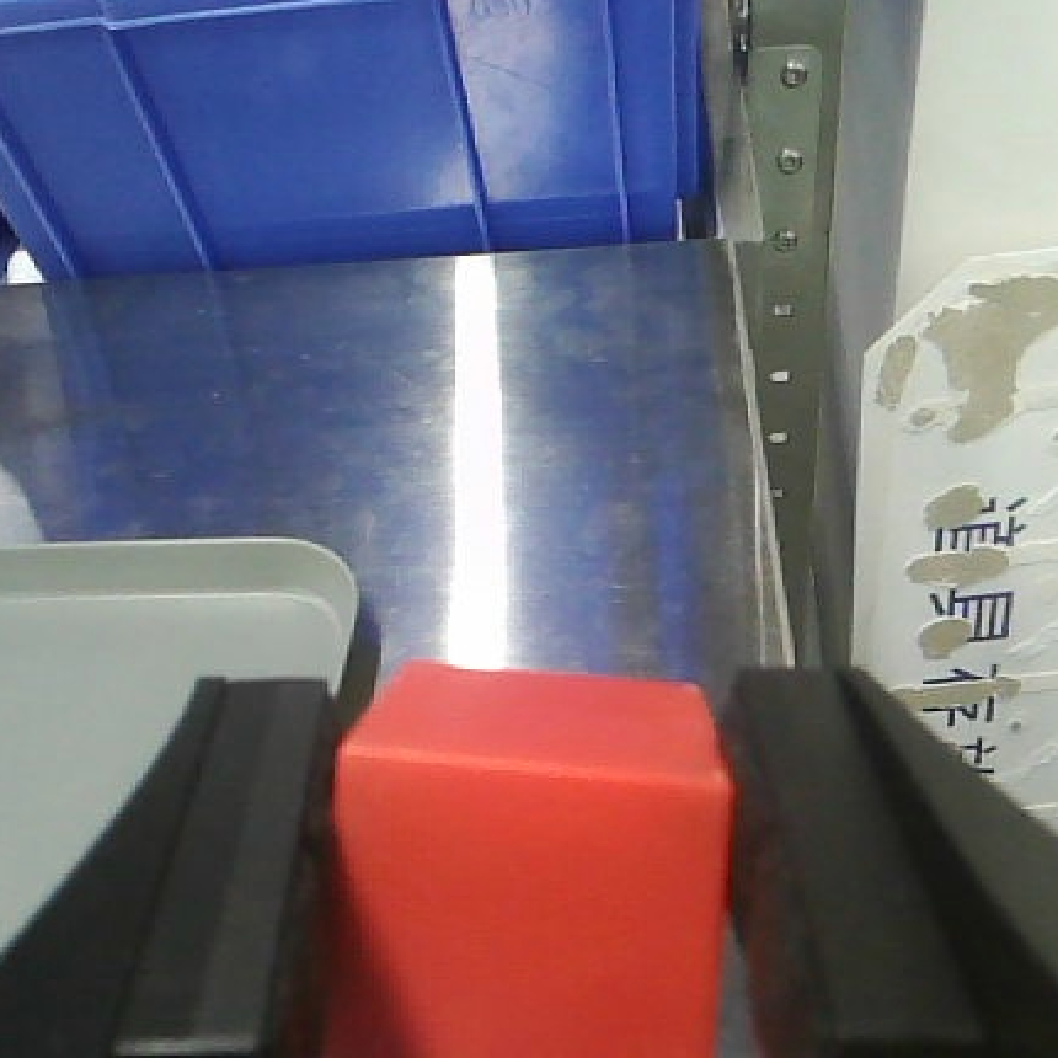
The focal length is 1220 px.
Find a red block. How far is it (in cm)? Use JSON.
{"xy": [532, 823], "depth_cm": 10.0}
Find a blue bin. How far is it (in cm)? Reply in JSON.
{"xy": [444, 62], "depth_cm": 48.8}
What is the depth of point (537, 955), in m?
0.101
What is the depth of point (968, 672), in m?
0.986
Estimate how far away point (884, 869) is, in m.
0.089
